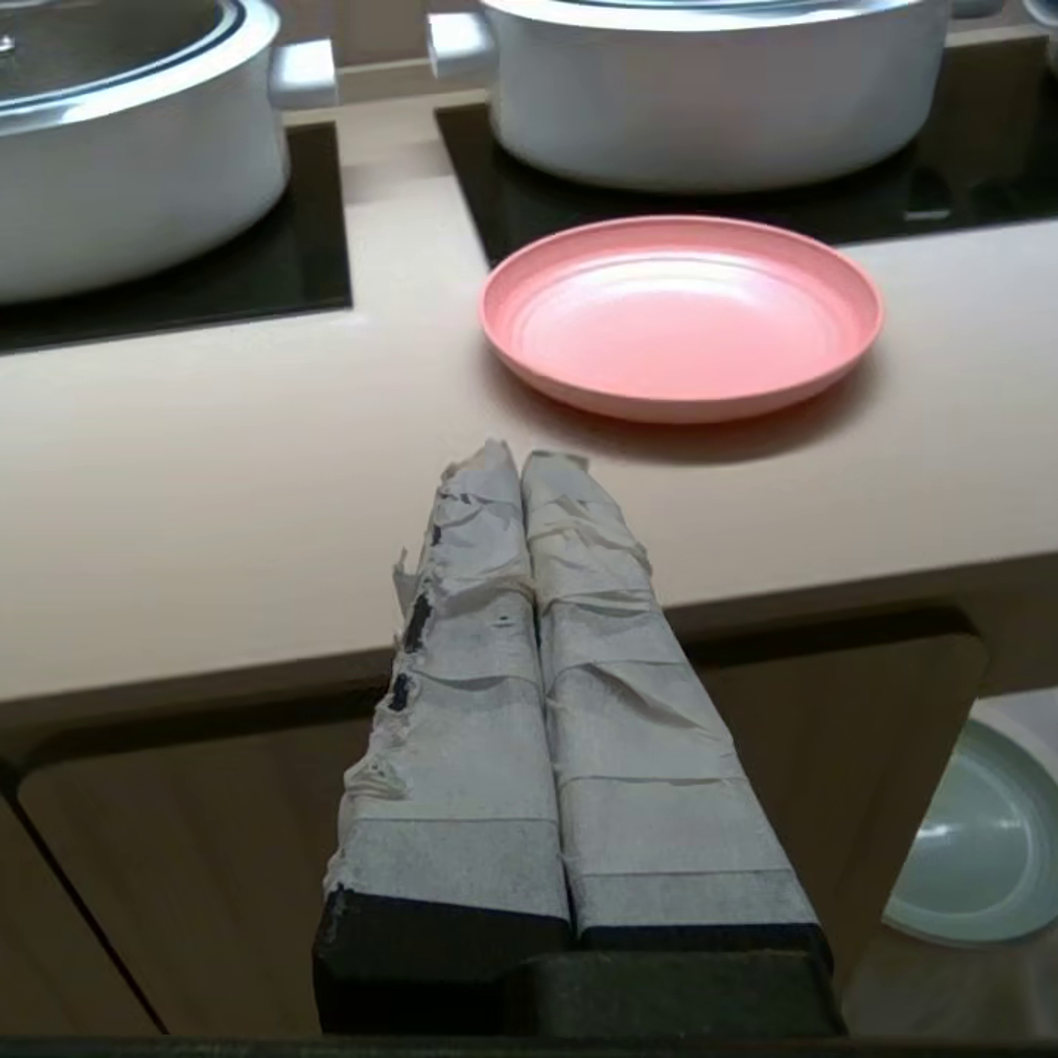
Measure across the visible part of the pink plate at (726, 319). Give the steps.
Physical size ≈ 19.2 cm
Edges: (482, 319), (882, 319)
Apparent size = 882 − 482 = 400 px
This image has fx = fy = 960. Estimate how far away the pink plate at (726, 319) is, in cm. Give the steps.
Distance from the camera = focal length × physical size ÷ apparent size = 960 × 19.2 ÷ 400 = 46.1 cm
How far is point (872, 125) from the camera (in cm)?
60.5
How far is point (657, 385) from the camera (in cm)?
45.9
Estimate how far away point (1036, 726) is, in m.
0.792
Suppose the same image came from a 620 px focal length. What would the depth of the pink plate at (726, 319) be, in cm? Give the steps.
Distance from the camera = focal length × physical size ÷ apparent size = 620 × 19.2 ÷ 400 = 29.8 cm
